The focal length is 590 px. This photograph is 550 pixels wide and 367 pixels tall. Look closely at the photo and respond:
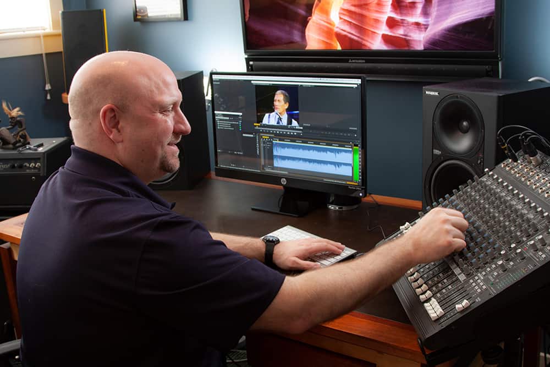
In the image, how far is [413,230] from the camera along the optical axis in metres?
1.22

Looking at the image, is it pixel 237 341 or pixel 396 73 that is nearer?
pixel 237 341

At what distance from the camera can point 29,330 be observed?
3.88 feet

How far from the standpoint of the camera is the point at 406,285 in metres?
1.25

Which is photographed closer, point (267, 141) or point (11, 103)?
point (267, 141)

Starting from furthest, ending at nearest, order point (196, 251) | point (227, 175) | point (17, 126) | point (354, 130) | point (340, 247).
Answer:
1. point (17, 126)
2. point (227, 175)
3. point (354, 130)
4. point (340, 247)
5. point (196, 251)

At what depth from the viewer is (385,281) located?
3.85 feet

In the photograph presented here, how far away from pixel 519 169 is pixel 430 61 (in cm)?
85

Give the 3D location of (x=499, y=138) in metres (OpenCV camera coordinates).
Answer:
(0.55, -0.11, 1.45)

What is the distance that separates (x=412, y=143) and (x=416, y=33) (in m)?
0.42

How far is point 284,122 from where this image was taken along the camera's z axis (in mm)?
1909

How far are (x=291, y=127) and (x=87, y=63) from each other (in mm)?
814

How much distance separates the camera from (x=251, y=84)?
6.40 ft

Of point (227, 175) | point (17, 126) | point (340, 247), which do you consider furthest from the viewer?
point (17, 126)

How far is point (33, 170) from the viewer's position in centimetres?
233

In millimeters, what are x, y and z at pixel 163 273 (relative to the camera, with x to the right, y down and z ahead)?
(-193, 156, 1025)

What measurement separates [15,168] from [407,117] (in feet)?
5.06

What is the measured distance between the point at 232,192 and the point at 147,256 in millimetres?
1181

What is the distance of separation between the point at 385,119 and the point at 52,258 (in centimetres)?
153

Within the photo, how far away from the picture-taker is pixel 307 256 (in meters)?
1.46

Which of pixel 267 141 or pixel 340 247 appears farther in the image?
pixel 267 141

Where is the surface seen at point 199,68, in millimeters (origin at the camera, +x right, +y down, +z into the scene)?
(-356, -542, 2797)

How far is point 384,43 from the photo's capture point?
2154mm
